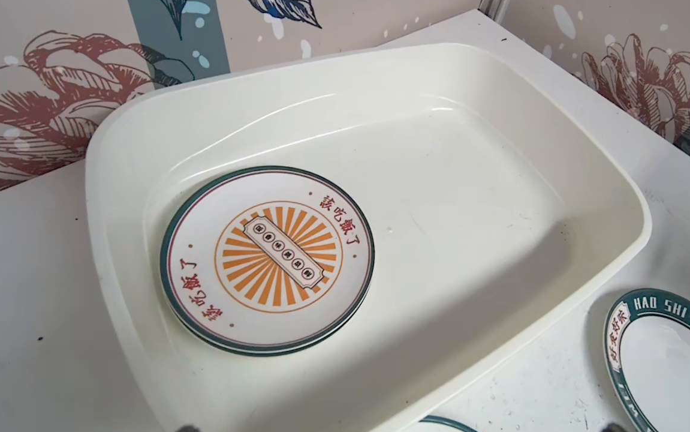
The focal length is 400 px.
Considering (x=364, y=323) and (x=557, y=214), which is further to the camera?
(x=557, y=214)

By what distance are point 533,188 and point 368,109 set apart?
0.226 meters

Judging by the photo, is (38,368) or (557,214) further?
(557,214)

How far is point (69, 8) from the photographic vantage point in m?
0.371

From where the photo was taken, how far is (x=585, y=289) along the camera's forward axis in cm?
30.4

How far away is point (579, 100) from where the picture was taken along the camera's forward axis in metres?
0.630

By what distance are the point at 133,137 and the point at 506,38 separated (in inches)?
25.24

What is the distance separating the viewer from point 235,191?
40.9cm

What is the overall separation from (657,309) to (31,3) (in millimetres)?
636

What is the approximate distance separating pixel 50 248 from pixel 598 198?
0.533m

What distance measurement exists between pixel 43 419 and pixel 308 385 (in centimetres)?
17.6

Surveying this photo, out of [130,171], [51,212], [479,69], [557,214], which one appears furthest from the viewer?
[479,69]

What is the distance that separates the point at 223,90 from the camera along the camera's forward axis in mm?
400

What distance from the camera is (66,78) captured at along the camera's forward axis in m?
0.402

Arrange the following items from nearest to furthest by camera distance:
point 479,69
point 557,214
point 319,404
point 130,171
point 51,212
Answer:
point 319,404, point 130,171, point 51,212, point 557,214, point 479,69

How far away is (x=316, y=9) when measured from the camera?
53.9 centimetres

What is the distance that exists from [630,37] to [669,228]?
13.25 inches

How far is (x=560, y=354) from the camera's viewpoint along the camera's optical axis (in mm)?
368

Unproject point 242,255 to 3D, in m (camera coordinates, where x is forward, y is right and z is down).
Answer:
(0.373, -0.087, 0.033)

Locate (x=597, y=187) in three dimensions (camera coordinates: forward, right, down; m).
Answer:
(0.421, 0.284, -0.030)

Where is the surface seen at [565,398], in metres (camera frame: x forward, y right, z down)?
(0.345, 0.200, 0.155)

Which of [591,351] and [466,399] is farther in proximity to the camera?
[591,351]

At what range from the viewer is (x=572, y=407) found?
0.341 metres
